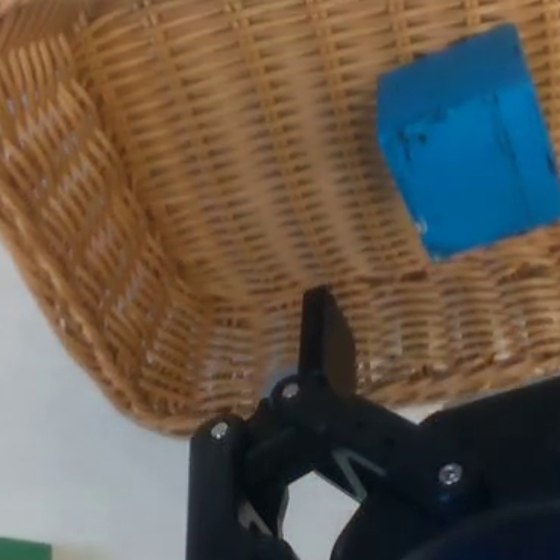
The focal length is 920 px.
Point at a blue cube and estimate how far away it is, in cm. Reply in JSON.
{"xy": [465, 144], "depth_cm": 28.0}
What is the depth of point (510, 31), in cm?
30.7
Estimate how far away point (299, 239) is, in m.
0.369
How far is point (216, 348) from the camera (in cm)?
38.7
